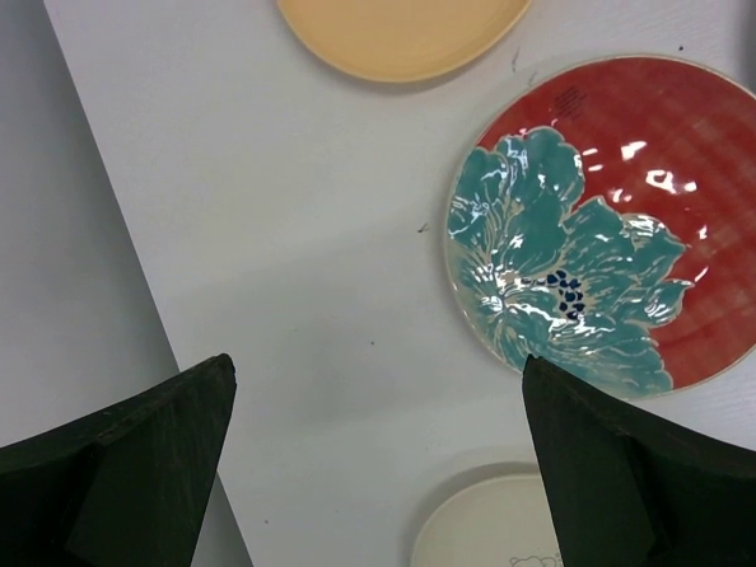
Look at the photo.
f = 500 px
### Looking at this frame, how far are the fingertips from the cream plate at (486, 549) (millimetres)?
approx. 324 mm

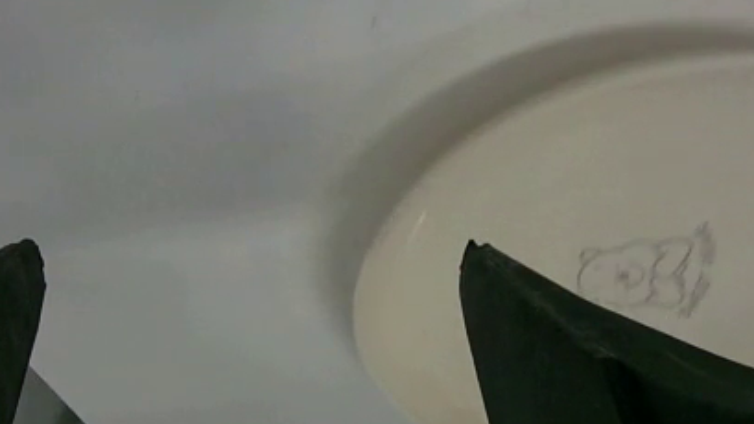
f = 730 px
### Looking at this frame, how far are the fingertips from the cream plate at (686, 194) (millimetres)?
approx. 157 mm

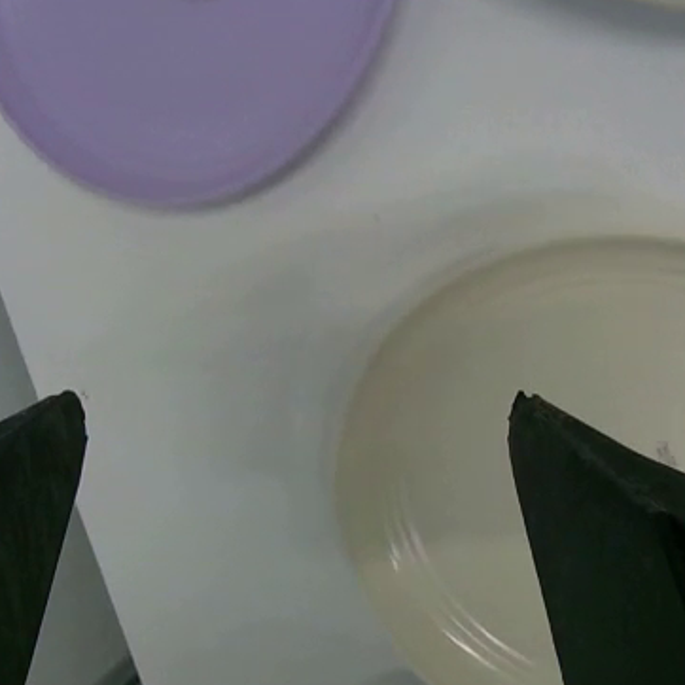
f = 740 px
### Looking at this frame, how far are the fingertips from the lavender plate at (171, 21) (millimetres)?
approx. 205 mm

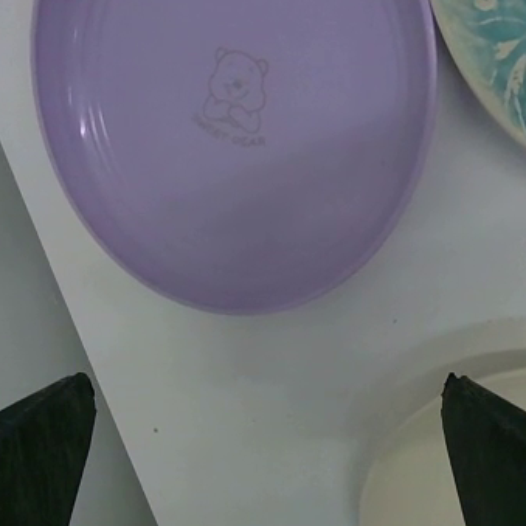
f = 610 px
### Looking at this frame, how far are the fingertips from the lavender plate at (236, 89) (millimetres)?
approx. 178 mm

